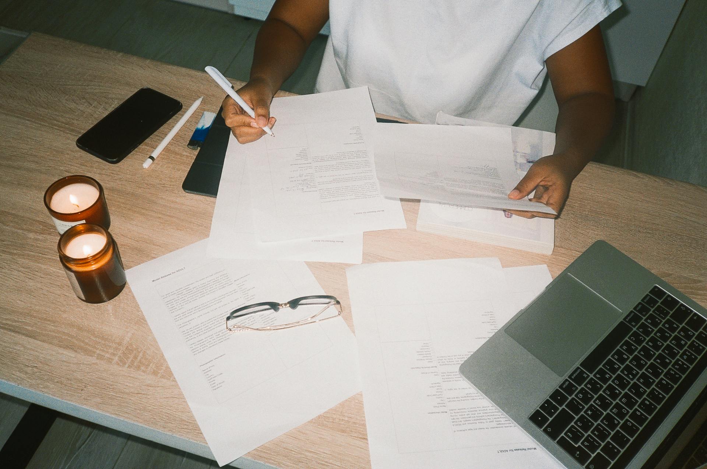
The camera sees the amber glass candle jar seen at (92, 262) at a depth of 617 mm.
In this image, the depth of the printed document seen at (449, 165) is roughly 770 mm.
Of the black smartphone and the spot at pixel (307, 0), the lower depth value goes to the black smartphone.
A string stretched from the amber glass candle jar seen at (92, 262) to the black smartphone seen at (129, 125) would measure 281 mm.
The estimated depth of the eyeglasses from the camera is 665 mm.
The spot at pixel (563, 253) sits 749 mm from the camera.
The distance from the camera to the spot at pixel (249, 233) comes out to 728 mm.
